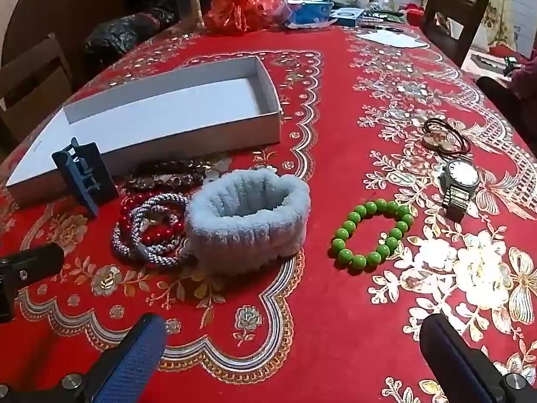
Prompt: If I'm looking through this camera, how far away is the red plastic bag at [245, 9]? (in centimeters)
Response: 63.8 cm

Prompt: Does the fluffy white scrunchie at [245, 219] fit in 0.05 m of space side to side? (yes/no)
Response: No

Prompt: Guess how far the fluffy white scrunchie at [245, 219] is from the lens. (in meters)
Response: 0.166 m

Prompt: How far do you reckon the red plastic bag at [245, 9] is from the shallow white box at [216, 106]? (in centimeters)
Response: 51.0 cm

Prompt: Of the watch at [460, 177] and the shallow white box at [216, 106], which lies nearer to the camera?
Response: The watch

